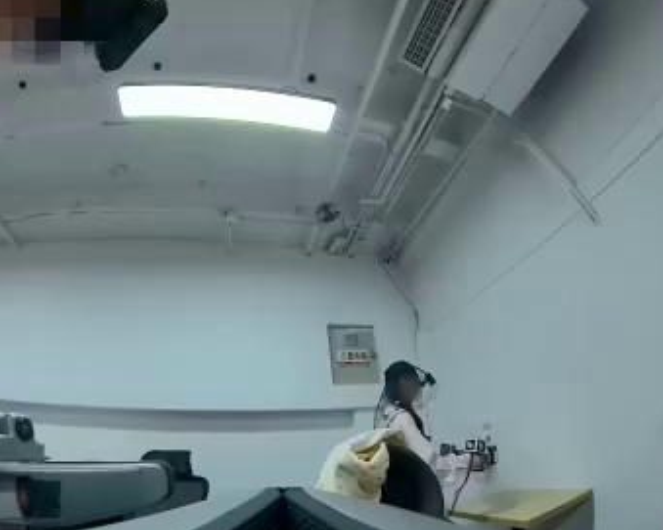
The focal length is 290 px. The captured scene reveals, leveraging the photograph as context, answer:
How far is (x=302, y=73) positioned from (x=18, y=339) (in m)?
3.27

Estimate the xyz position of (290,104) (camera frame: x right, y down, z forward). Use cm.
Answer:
(-21.2, -94.2, 170.2)

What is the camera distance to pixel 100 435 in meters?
1.63

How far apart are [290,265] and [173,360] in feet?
4.74

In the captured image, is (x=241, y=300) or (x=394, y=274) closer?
(x=241, y=300)

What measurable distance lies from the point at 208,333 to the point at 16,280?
7.162 feet

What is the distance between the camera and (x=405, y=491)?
47.7 cm

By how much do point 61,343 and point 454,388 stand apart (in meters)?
3.48

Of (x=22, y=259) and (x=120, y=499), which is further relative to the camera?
(x=22, y=259)

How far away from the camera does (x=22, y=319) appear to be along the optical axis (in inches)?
73.06

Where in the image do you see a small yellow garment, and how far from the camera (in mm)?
(356,466), 437 mm

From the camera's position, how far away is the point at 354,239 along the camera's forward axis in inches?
120.63

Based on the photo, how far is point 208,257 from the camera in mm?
2755

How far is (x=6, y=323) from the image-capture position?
1778mm

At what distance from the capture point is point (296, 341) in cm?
249.8

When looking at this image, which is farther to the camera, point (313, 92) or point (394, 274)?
point (394, 274)

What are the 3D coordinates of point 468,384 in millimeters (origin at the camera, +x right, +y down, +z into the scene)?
(1139, 905, 2202)

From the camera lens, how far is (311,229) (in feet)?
9.96
